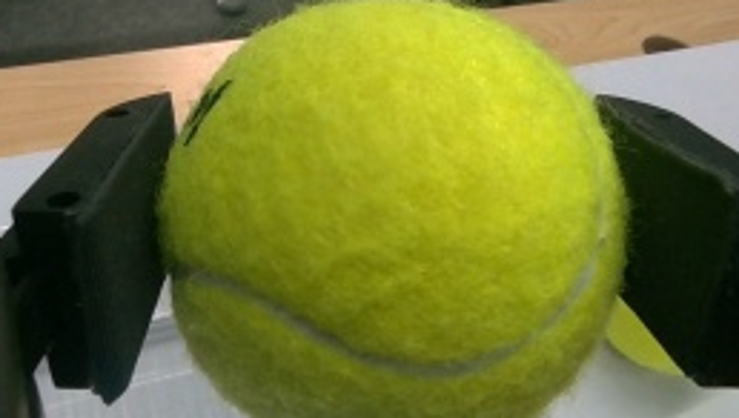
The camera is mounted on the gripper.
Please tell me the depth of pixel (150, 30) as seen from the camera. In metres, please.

Roughly 1.444 meters.

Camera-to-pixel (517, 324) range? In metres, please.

Roughly 0.079 meters.

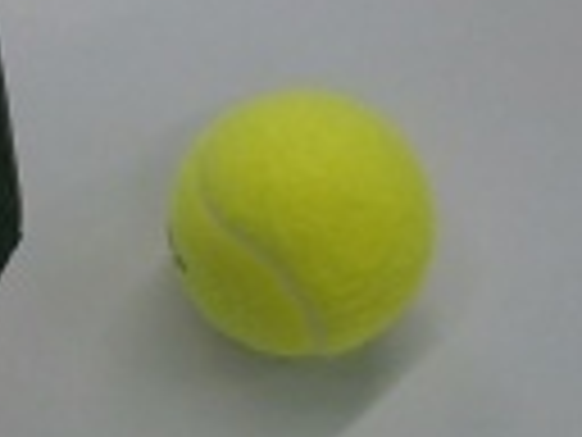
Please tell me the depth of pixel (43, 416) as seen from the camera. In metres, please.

Roughly 0.248 meters.

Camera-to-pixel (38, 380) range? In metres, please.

Roughly 0.252 meters.

